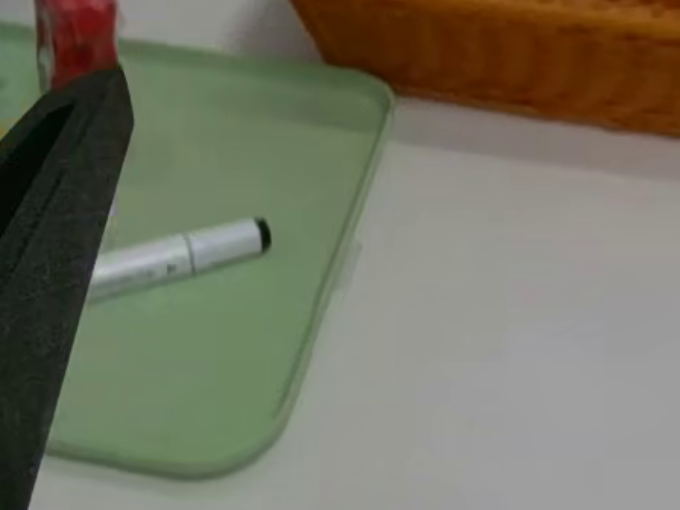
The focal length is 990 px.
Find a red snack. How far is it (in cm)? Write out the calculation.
Pixel: (76, 6)
Endpoints: (36, 26), (115, 19)
Apparent span = √((115 - 36)² + (26 - 19)²) = 79 px
Real span ≈ 3.6 cm
Depth = focal length × real span / apparent span = 990 × 3.6 / 79 = 45.1 cm
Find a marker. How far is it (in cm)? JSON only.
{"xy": [143, 264], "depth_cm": 42.2}
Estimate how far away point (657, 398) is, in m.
0.394
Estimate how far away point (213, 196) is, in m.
0.479
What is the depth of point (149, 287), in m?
0.428
